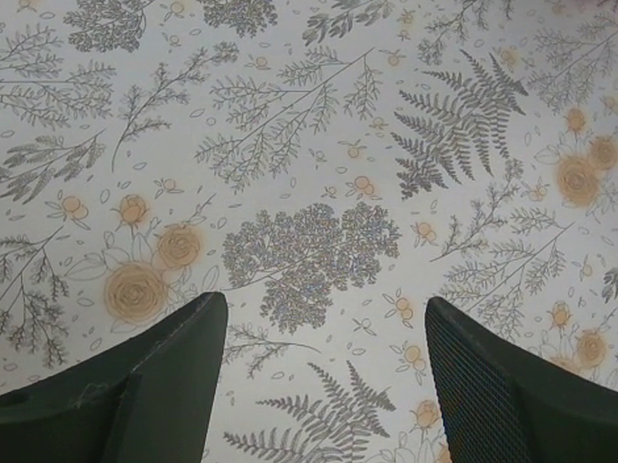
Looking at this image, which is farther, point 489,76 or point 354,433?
point 489,76

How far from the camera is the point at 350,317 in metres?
0.368

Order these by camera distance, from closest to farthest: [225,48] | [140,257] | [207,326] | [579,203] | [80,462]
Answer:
[80,462], [207,326], [140,257], [225,48], [579,203]

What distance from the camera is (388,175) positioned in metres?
0.395

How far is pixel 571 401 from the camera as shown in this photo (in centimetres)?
7.2

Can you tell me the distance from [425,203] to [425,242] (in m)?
0.031

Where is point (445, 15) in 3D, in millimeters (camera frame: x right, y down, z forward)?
(116, -183, 435)

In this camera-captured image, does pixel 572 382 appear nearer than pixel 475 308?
Yes

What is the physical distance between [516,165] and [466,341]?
1.171 ft

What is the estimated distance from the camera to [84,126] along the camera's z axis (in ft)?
1.159

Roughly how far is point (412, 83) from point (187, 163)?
0.190 metres

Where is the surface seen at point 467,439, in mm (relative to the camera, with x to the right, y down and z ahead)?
(33, 43, 103)

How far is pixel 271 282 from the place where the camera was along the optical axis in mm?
360

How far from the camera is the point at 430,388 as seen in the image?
37.1cm

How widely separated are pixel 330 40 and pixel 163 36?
0.412ft

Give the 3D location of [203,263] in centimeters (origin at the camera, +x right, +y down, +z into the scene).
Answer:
(-7.2, 2.2, 35.3)

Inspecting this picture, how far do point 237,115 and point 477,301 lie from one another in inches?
9.02

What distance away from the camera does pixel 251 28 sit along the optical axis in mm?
394

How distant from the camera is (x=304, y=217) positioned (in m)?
0.375

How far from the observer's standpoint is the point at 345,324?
1.200 feet

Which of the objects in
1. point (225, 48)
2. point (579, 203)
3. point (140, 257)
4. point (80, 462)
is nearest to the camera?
point (80, 462)

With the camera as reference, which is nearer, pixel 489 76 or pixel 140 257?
pixel 140 257

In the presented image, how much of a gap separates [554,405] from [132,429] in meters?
0.064
